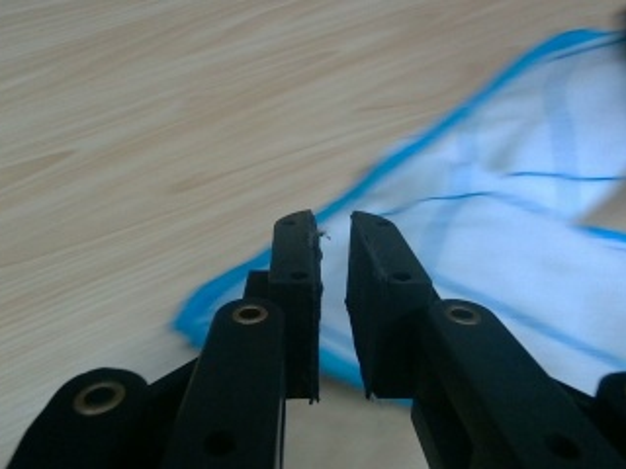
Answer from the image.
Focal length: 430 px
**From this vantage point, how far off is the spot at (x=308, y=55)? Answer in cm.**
28.3 cm.

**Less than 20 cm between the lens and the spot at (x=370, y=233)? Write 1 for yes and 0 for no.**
1

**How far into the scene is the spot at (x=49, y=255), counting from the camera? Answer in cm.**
18.3 cm.

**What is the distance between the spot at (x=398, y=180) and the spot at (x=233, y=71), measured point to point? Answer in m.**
0.131 m.

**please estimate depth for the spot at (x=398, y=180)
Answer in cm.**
21.9 cm.

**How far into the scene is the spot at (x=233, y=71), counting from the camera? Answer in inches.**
10.6 in.

